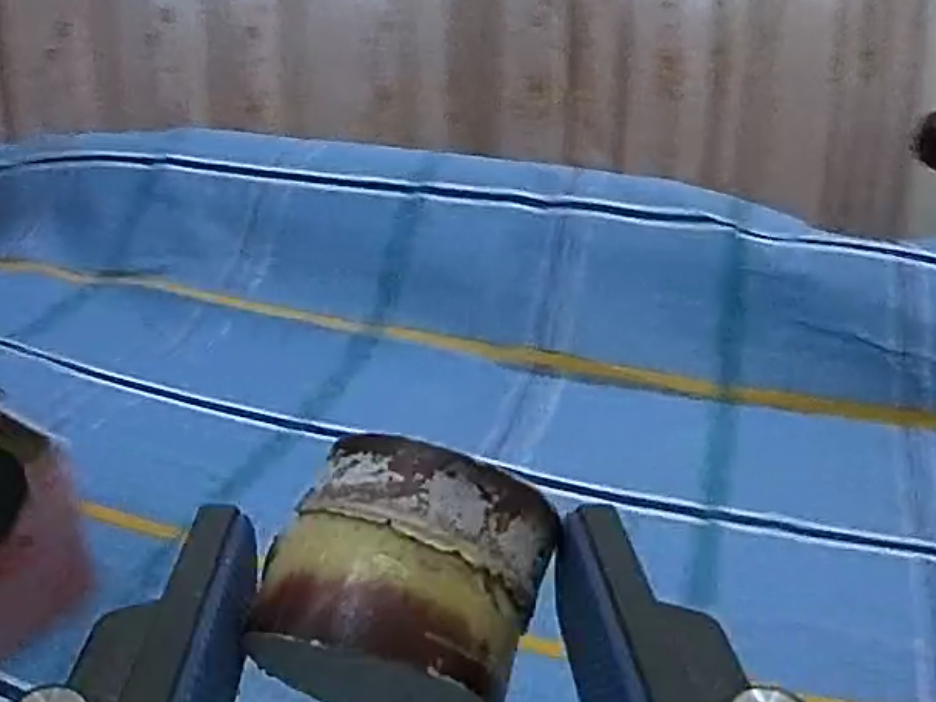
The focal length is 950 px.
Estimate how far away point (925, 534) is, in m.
0.275
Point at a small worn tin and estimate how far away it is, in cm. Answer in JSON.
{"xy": [404, 582], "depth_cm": 10.0}
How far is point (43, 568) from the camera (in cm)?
24.1
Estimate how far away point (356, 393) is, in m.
0.375
